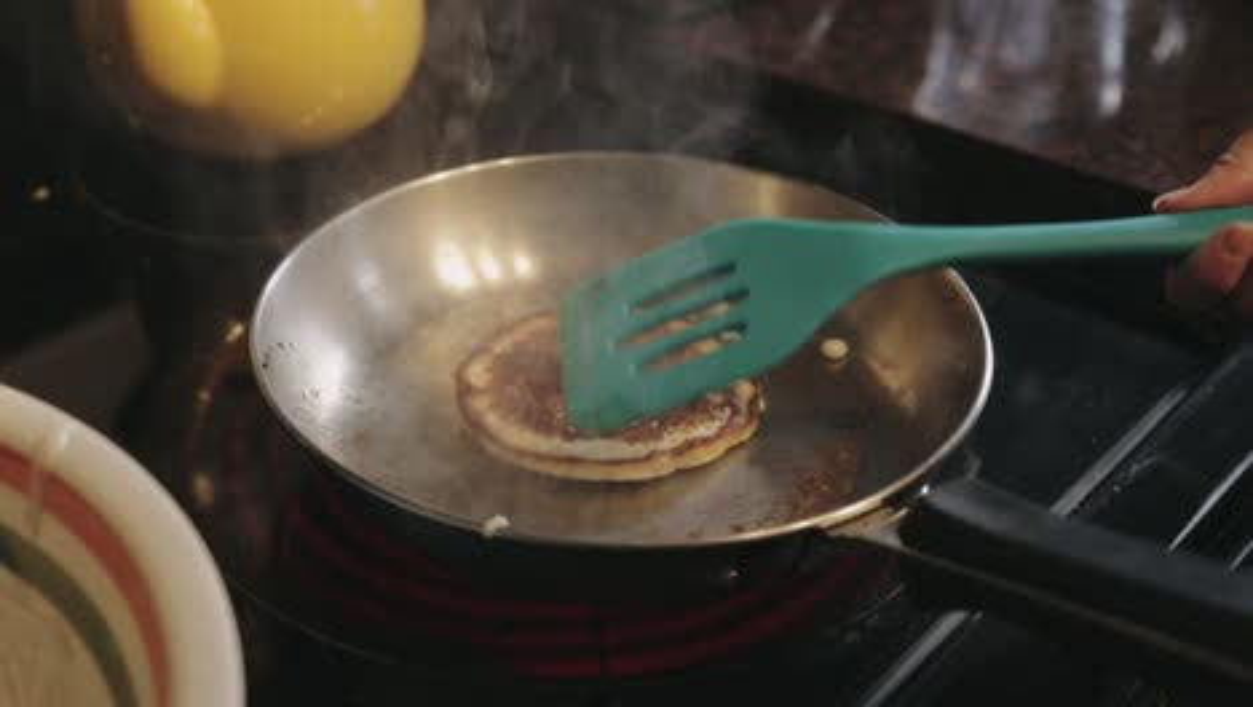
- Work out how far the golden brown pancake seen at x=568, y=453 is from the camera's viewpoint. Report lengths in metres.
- 0.674m.
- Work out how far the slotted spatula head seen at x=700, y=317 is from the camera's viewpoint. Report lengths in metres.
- 0.726m.
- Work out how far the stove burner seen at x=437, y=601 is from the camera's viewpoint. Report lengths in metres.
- 0.631m.
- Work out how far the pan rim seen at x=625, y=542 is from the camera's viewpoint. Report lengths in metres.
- 0.576m.
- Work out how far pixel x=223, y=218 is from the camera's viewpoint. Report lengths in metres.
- 0.797m.
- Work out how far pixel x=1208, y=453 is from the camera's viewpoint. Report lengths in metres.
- 0.664m.
